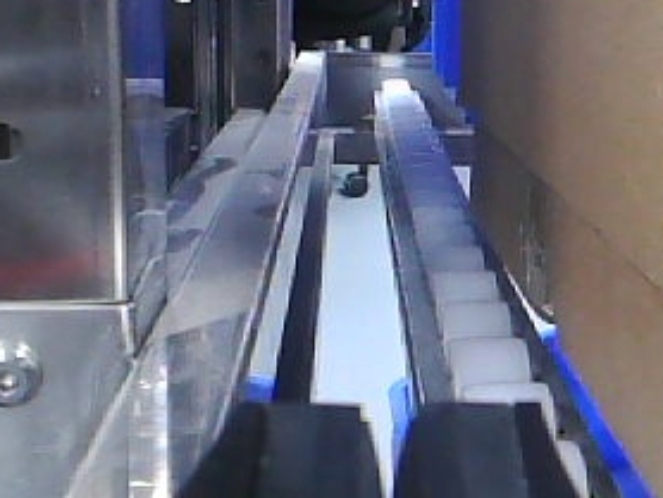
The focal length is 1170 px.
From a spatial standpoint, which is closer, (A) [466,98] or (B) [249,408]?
(B) [249,408]

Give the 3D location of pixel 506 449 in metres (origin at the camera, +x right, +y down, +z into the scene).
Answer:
(0.014, 0.016, 0.095)

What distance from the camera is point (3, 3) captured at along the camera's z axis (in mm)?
222

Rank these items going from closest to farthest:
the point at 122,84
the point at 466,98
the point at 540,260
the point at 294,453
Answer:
the point at 294,453, the point at 122,84, the point at 540,260, the point at 466,98

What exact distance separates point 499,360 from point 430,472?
247 millimetres

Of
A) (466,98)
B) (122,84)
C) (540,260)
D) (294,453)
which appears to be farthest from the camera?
(466,98)

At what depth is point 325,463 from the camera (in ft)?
0.307

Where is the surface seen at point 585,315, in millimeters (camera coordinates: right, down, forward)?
(67, 18, 314)

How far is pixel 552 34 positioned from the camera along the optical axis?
0.303 metres

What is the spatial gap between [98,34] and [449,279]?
0.213 m

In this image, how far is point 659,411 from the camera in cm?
25.6

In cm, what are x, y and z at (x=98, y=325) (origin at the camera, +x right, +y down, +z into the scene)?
(-4.8, 1.6, 24.9)

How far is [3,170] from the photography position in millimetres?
235

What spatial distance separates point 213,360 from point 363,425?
6.09 inches

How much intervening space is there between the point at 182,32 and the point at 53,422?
59.2 cm

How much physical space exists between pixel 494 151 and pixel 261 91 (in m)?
0.428

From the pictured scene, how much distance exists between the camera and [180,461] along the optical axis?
0.217 metres

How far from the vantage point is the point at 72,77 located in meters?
0.229

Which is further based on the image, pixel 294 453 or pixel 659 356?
pixel 659 356

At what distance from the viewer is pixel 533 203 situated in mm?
371

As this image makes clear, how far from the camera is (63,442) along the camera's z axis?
25.5 centimetres

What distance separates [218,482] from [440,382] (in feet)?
0.824

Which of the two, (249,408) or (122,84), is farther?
(122,84)
